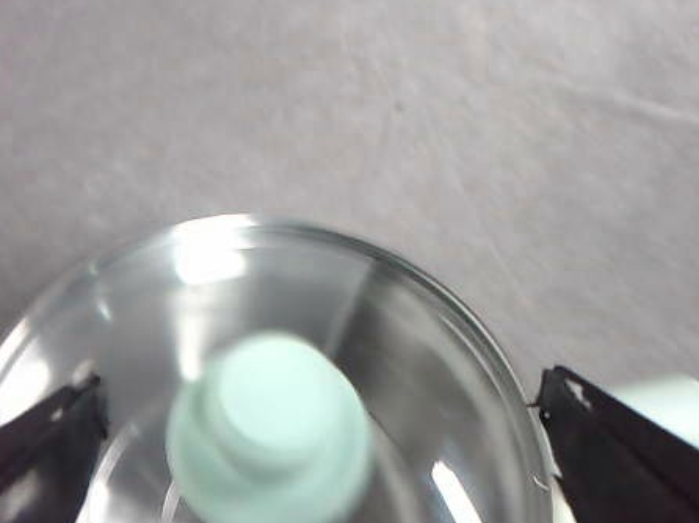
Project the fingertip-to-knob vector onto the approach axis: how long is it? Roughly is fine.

About 2 cm.

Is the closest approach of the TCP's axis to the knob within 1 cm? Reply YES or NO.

NO

